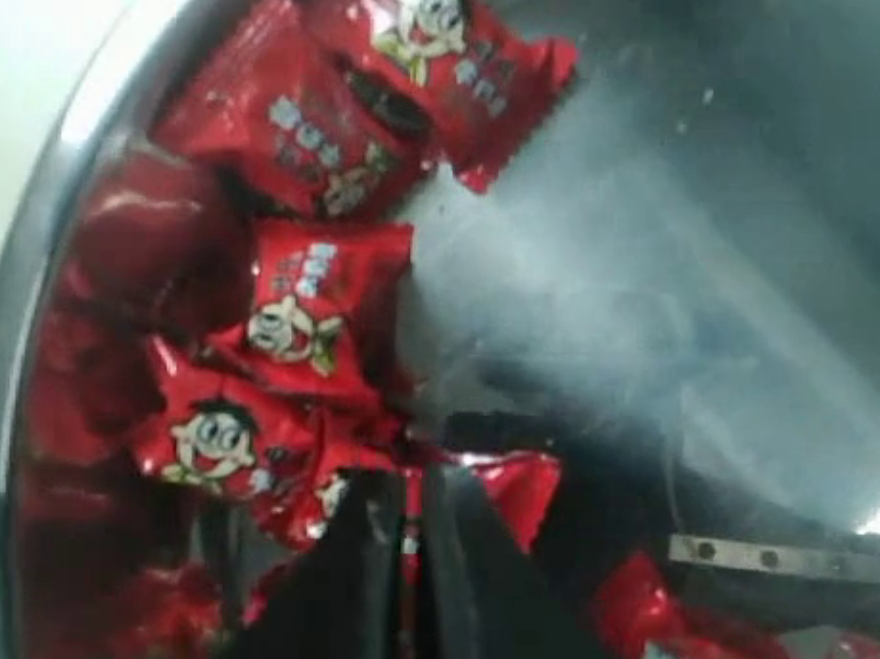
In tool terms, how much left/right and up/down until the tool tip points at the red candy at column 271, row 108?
Left by 21 mm, up by 47 mm
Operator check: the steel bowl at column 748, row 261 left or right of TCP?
Right
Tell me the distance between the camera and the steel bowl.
Approximately 149 mm
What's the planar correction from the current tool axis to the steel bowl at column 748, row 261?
Right by 53 mm, up by 23 mm
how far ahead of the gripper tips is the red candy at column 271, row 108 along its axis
Approximately 38 mm
